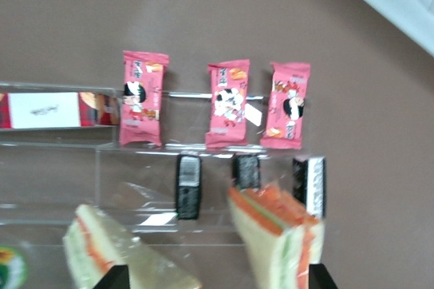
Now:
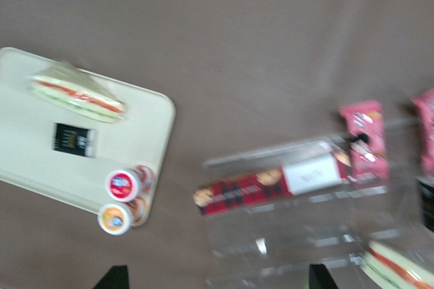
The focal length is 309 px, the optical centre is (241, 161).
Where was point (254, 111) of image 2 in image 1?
[37, 36]
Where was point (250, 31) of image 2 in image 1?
out of view
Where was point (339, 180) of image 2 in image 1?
[79, 125]
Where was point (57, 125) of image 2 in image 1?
out of view
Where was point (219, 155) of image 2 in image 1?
out of view
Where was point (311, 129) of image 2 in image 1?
[102, 78]
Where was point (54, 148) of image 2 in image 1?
out of view
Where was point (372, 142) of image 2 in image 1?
[147, 99]
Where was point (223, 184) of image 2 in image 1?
out of view
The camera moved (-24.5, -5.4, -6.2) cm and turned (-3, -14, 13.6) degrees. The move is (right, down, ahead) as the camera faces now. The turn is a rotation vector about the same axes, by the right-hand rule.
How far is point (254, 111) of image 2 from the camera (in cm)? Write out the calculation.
In image 1: (37, 36)
Lens distortion: small
With the camera's turn undone = (37, 36) rotated by (3, 14, -13.6) degrees = (107, 72)
Shift in x = 107 − 254 = -147 px
Pixels from centre = 107 − 241 = -134 px
Depth = (focal length × move right − pixels from centre × move ahead) ÷ shift = (309 × (-24.5) − (-134) × (-6.2)) ÷ (-147) = (-7570.5 − 830.8) ÷ (-147) = -8401.3 ÷ (-147) = 57.2 cm
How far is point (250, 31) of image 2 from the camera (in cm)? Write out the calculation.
In image 1: out of view, so can't triangulate
Estimated depth ≈ 54.6 cm
